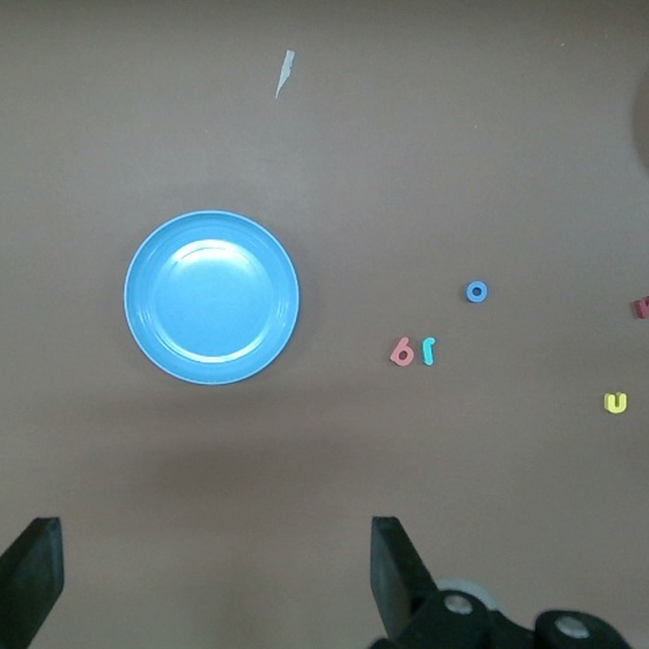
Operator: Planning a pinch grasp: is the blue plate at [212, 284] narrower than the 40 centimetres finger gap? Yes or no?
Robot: Yes.
